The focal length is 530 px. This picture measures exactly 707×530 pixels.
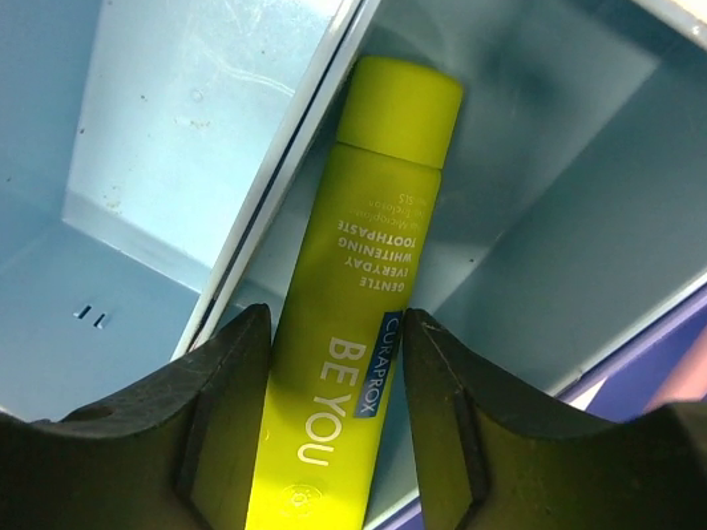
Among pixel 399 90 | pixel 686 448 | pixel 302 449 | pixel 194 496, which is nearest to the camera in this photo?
pixel 686 448

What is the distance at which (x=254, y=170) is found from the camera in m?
0.172

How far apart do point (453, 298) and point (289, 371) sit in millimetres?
70

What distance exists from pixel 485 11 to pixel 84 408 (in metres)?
0.127

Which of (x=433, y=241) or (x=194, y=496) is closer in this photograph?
(x=194, y=496)

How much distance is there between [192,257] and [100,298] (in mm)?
35

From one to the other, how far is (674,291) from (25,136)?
167 millimetres

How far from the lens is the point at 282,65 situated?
15.0 centimetres

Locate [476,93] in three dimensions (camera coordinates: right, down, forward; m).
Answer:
(0.034, -0.048, 0.146)

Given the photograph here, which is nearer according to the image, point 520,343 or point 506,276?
point 520,343

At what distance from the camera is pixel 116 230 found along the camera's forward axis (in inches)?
7.82

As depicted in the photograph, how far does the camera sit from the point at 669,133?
0.116 metres

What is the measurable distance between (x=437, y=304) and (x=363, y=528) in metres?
0.078

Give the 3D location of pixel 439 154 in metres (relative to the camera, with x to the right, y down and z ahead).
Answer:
(0.022, -0.028, 0.132)

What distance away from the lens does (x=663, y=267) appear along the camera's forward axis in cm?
9.8

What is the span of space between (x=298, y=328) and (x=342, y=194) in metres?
0.037

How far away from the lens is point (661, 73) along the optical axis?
0.130m

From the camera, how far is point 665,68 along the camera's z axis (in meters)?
0.129

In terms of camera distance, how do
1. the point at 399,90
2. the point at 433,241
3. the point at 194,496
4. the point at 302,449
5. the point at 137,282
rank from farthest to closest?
the point at 137,282
the point at 433,241
the point at 302,449
the point at 399,90
the point at 194,496

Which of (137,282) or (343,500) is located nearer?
(343,500)

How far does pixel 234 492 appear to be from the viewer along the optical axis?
3.84 inches

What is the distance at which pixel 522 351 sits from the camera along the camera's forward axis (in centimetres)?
12.9

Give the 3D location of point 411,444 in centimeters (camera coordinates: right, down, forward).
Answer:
(1.7, 5.4, 15.8)
